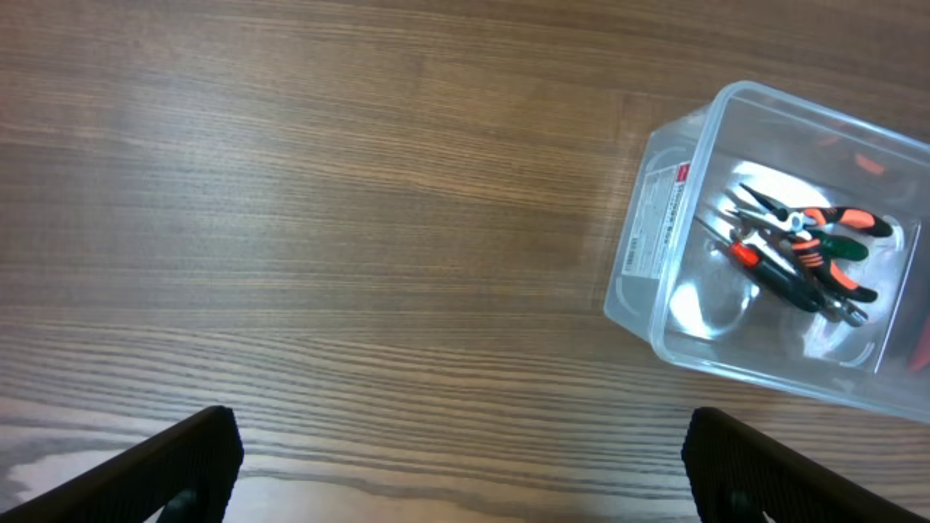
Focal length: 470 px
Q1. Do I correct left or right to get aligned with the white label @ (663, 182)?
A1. Right

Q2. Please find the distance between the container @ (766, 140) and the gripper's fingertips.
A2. About 395mm

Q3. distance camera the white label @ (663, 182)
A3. About 331mm

